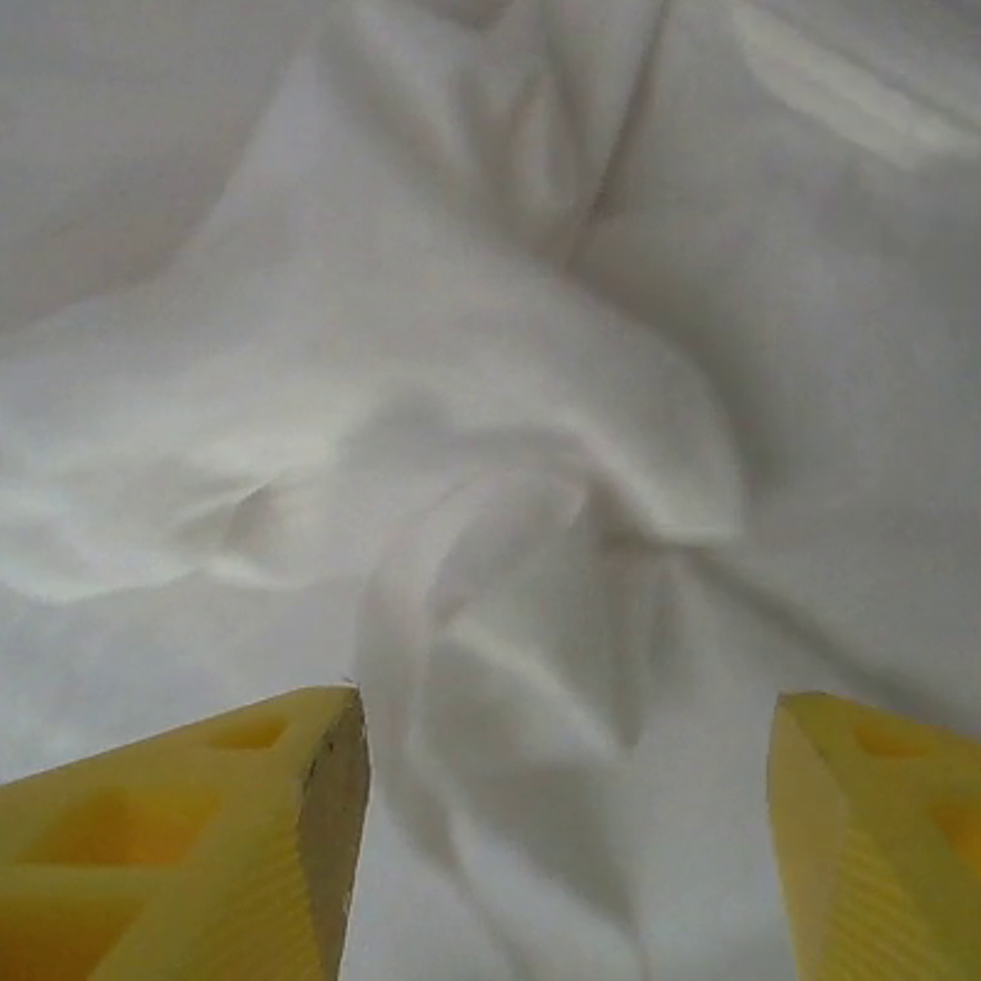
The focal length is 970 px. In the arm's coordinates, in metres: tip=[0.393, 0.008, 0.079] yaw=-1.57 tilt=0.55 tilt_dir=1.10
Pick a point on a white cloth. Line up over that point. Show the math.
White cloth: at (676, 346)
Spot straight below the gripper: (772, 520)
Offset right in the image ~ -0.017 m
Offset up in the image ~ 0.026 m
Image right, in the arm's axes = (cos(yaw), sin(yaw)) = (cos(-1.57), sin(-1.57)) = (0.001, -1.000)
Image up, in the arm's axes = (-sin(yaw), cos(yaw)) = (1.000, 0.001)
Move = offset right * image right + offset up * image up = -0.017 * (0.001, -1.000) + 0.026 * (1.000, 0.001) = (0.026, 0.017) m
Target = tip + move = (0.393, 0.008) + (0.026, 0.017) = (0.419, 0.025) m
Distance to move = sqrt(0.026**2 + 0.017**2) = 0.031 m
Lined up already (within 0.02 m)? 0.031 >= 0.02, so no
